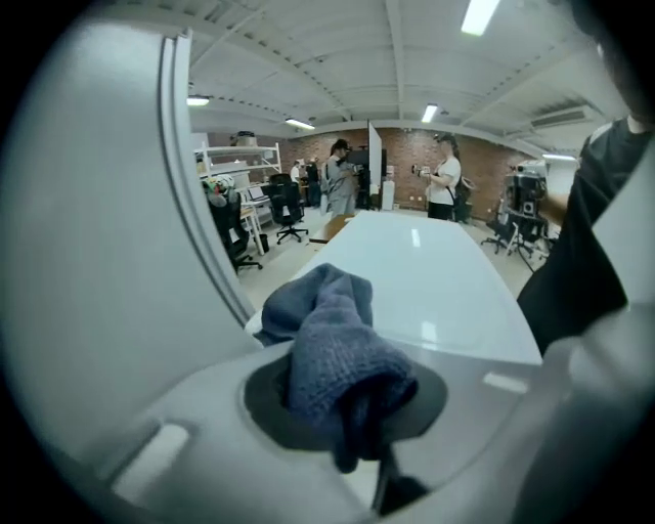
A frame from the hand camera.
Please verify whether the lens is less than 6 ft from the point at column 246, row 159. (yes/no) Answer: no
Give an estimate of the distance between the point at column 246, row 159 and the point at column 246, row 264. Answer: approximately 12.3 ft
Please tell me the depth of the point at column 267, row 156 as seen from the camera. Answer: approximately 10.5 ft
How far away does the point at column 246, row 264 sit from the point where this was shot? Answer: approximately 6.1 ft
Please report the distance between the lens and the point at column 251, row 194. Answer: approximately 8.2 ft
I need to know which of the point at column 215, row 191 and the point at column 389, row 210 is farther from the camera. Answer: the point at column 389, row 210
